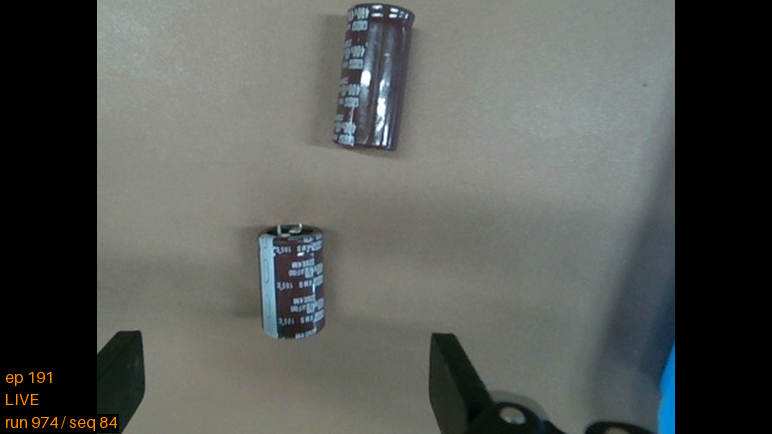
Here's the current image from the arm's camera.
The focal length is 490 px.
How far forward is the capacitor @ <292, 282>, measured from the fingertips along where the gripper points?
5.2 centimeters
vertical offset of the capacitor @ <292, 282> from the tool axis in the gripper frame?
up by 1.0 centimeters
